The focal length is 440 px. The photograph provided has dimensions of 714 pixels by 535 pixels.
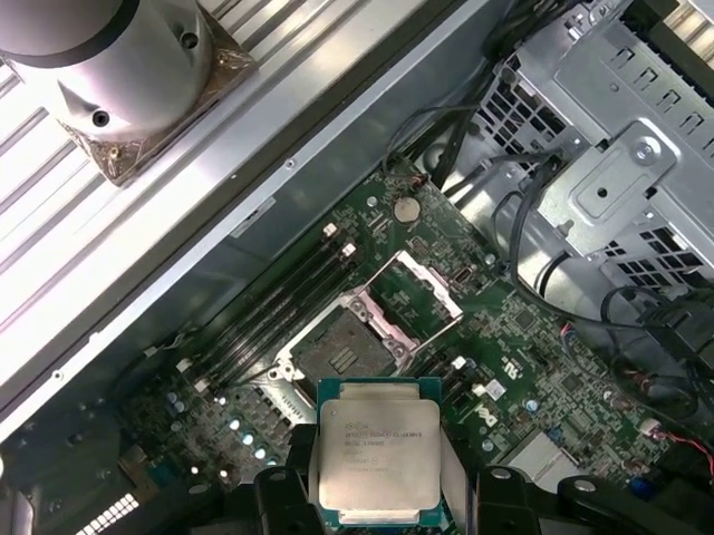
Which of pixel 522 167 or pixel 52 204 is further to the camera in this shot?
pixel 52 204

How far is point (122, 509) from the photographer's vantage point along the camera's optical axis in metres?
0.282

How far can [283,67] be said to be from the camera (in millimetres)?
378

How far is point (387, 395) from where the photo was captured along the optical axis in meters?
0.162

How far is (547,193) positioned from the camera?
261 mm

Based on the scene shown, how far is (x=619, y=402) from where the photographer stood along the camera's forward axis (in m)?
0.329

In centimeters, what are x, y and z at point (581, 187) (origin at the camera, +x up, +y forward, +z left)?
(5.0, 26.1, -13.5)

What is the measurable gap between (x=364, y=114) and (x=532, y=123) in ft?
0.498

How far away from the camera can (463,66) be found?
0.296 metres

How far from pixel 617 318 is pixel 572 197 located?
14.3 centimetres

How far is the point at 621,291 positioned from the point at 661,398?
84 millimetres

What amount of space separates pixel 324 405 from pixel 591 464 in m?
0.273

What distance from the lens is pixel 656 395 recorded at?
0.326 metres

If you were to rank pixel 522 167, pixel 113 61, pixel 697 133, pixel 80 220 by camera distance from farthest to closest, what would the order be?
pixel 80 220, pixel 522 167, pixel 113 61, pixel 697 133

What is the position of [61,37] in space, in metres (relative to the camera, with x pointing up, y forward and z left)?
(0.142, 0.265, 0.177)

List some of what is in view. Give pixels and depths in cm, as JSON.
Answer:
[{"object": "cover", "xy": [415, 293], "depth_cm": 33.9}, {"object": "socket", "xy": [340, 356], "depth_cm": 33.4}, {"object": "green board", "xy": [534, 378], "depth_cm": 33.3}]

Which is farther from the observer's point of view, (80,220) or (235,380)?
(80,220)

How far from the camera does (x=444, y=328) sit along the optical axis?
33.7cm
